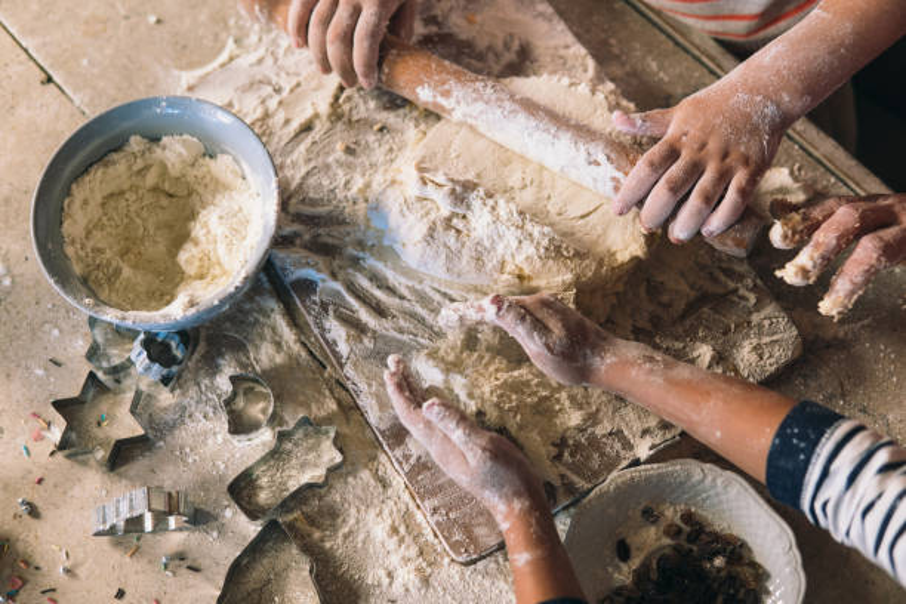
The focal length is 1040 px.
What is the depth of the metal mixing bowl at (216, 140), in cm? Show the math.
Edges: (30, 210), (279, 210)
True size across the view: about 19.0 cm
Size in the image = 279 - 30 = 249 px
Depth = focal length * true size / size in the image = 1040 * 19.0 / 249 = 79.4 cm
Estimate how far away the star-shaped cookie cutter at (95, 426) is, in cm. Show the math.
Edges: (55, 444), (151, 444)
True size across the view: about 7.5 cm
Size in the image = 151 - 55 = 96 px
Depth = focal length * true size / size in the image = 1040 * 7.5 / 96 = 81.2 cm
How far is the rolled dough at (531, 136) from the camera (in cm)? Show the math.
Edges: (397, 87), (645, 256)
True size across the view: about 23.7 cm
Size in the image = sqrt((645 - 397)^2 + (256 - 87)^2) = 300 px
Depth = focal length * true size / size in the image = 1040 * 23.7 / 300 = 82.2 cm
